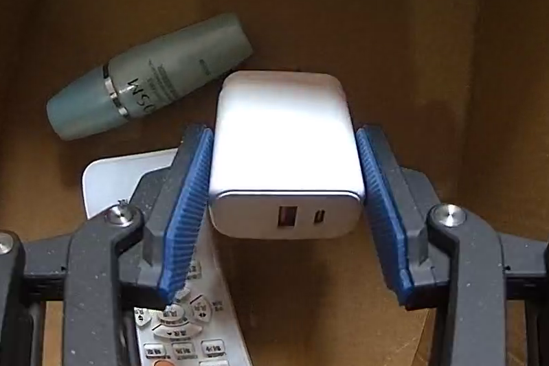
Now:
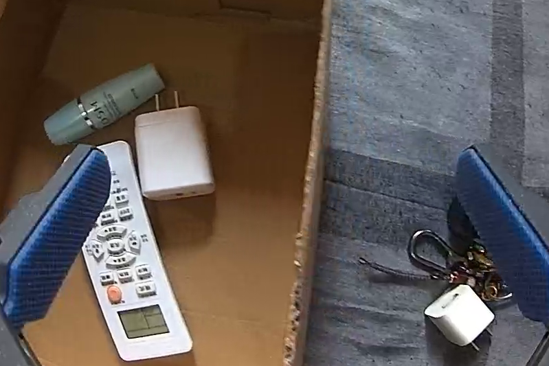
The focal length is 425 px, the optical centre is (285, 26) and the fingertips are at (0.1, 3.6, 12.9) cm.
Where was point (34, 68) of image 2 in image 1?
[30, 12]
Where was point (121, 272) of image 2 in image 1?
[179, 347]
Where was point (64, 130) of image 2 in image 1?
[80, 119]
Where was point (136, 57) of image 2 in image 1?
[205, 0]
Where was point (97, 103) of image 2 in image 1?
[138, 80]
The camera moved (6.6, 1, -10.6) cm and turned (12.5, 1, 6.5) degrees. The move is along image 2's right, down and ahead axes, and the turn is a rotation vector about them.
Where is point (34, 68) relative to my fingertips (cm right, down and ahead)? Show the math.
Same point in image 1: (30, 12)
Lens distortion: too large to triangulate
Estimated depth ≈ 27.4 cm
Right of the camera ≈ -18.7 cm
Down from the camera ≈ 3.1 cm
Offset = (right, down, depth) - fingertips = (-18.7, 3.1, 27.4) - (0.1, 3.6, 12.9) = (-18.8, -0.5, 14.5) cm
Is that point where the fingertips would close? no
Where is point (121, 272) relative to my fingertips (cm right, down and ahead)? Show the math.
Same point in image 1: (179, 347)
Lens distortion: too large to triangulate
Estimated depth ≈ 19.8 cm
Right of the camera ≈ -9.3 cm
Down from the camera ≈ 13.9 cm
Offset = (right, down, depth) - fingertips = (-9.3, 13.9, 19.8) - (0.1, 3.6, 12.9) = (-9.4, 10.3, 6.9) cm
Is that point where the fingertips would close? no
